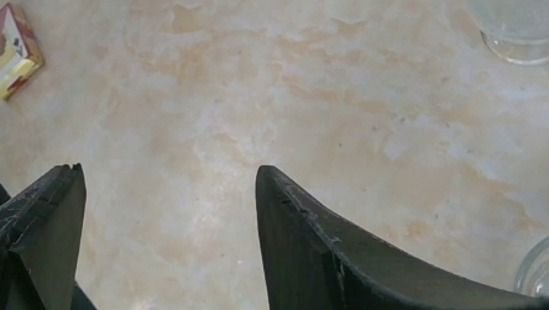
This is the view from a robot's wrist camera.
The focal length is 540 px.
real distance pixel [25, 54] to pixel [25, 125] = 73 mm
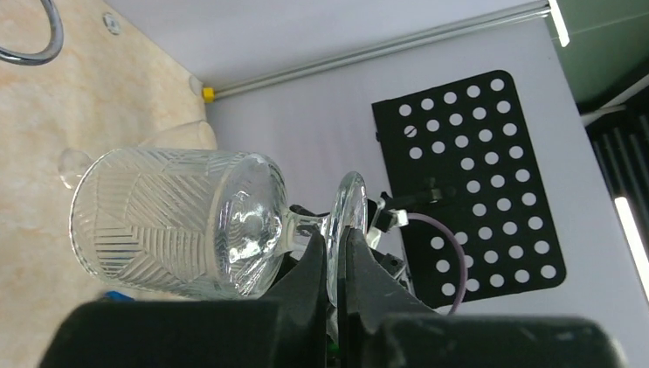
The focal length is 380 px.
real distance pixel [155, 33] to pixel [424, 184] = 662 mm
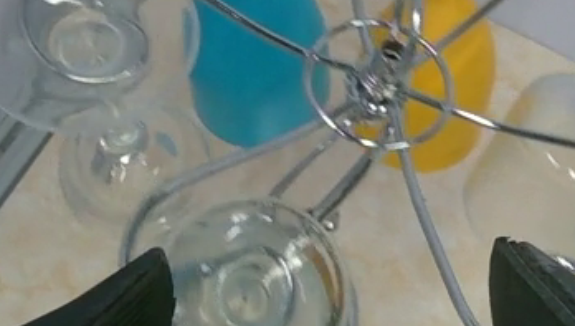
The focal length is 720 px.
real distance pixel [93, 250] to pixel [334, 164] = 210 mm
